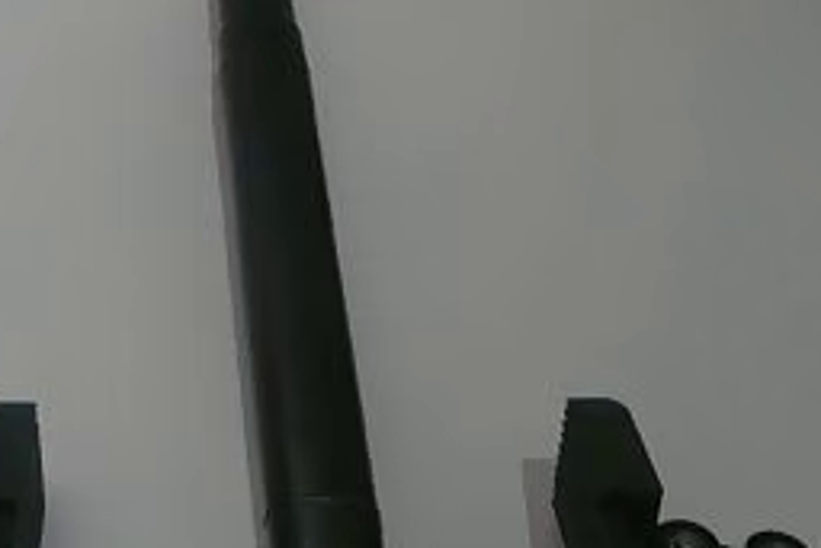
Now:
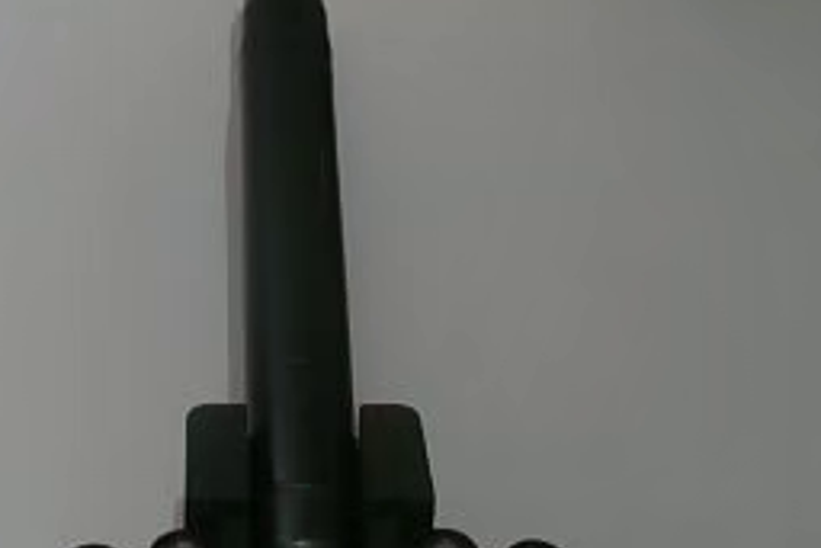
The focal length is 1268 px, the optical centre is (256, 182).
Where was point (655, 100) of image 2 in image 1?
[718, 52]
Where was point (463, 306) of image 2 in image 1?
[534, 264]
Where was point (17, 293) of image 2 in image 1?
[69, 252]
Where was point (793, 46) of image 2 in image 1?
out of view
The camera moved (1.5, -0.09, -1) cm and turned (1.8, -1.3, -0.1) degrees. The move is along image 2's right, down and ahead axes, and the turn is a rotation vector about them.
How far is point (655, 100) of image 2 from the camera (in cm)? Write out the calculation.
Same point in image 1: (718, 52)
Lens distortion: small
With the camera's turn undone = (718, 52) rotated by (-1.8, 1.3, 0.1) degrees = (750, 92)
Shift in x = 750 - 655 = 95 px
Pixels from centre = 750 - 256 = 494 px
Depth = (focal length · move right - pixels from centre · move ahead) / shift = (1268 · 1.5 - 494 · (-1)) / 95 = (1902 - (-494)) / 95 = 2396 / 95 = 25.2 cm
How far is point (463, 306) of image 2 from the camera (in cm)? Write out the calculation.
Same point in image 1: (534, 264)
Lens distortion: small
With the camera's turn undone = (534, 264) rotated by (-1.8, 1.3, 0.1) degrees = (565, 305)
Shift in x = 565 - 463 = 102 px
Pixels from centre = 565 - 256 = 309 px
Depth = (focal length · move right - pixels from centre · move ahead) / shift = (1268 · 1.5 - 309 · (-1)) / 102 = (1902 - (-309)) / 102 = 2211 / 102 = 21.7 cm
